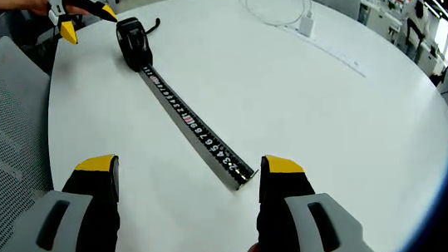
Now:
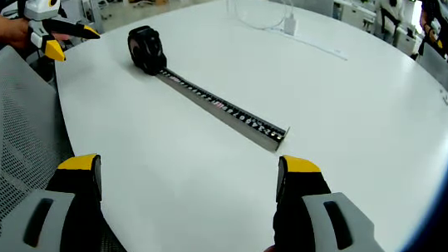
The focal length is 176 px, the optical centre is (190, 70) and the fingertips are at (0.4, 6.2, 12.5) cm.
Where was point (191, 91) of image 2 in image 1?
[166, 98]
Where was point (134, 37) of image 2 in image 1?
[119, 30]
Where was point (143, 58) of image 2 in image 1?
[127, 52]
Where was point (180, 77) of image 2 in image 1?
[161, 78]
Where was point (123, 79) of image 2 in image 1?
[108, 72]
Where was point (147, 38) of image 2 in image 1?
[130, 32]
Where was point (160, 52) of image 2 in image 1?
[146, 47]
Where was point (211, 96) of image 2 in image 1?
[184, 107]
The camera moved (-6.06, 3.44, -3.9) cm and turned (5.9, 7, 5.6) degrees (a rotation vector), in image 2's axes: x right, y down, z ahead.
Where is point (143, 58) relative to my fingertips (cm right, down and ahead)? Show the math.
Same point in image 1: (127, 52)
Lens distortion: small
Without the rotation = (127, 52) rotated by (-5.9, -7, -5.6) degrees = (101, 77)
Shift in x = 101 - 143 = -42 px
Pixels from centre = 101 - 190 = -89 px
Depth = (focal length * move right - pixels from centre * move ahead) / shift = (176 * (-6.06) - (-89) * (-3.9)) / (-42) = (-1066.56 - 347.1) / (-42) = -1413.66 / (-42) = 33.7 cm
Right of the camera: about -9.2 cm
Down from the camera: about -2.3 cm
From the fingertips = (right, down, depth) - fingertips = (-9.2, -2.3, 33.7) - (0.4, 6.2, 12.5) = (-9.6, -8.5, 21.2) cm
If I closed now, would that point be between the fingertips? no
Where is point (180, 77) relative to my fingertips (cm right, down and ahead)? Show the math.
Same point in image 1: (161, 78)
Lens distortion: small
Without the rotation = (161, 78) rotated by (-5.9, -7, -5.6) degrees = (140, 101)
Shift in x = 140 - 180 = -40 px
Pixels from centre = 140 - 190 = -50 px
Depth = (focal length * move right - pixels from centre * move ahead) / shift = (176 * (-6.06) - (-50) * (-3.9)) / (-40) = (-1066.56 - 195) / (-40) = -1261.56 / (-40) = 31.5 cm
Right of the camera: about -1.7 cm
Down from the camera: about 1.4 cm
From the fingertips = (right, down, depth) - fingertips = (-1.7, 1.4, 31.5) - (0.4, 6.2, 12.5) = (-2.1, -4.8, 19.0) cm
If I closed now, would that point be between the fingertips? no
